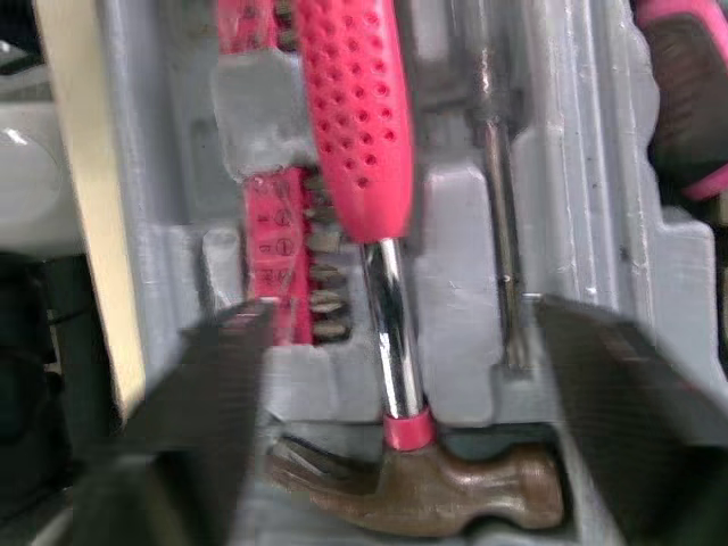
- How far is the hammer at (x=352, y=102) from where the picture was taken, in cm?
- Approx. 10.5 centimetres
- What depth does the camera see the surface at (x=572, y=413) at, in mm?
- Approx. 88 millimetres
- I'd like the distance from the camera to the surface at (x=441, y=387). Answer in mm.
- Approx. 115 millimetres
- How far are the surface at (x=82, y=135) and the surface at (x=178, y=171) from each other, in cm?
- Approx. 5.3 centimetres
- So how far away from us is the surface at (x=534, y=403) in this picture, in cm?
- Approx. 10.8 centimetres
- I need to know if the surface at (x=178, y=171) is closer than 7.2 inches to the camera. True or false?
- True
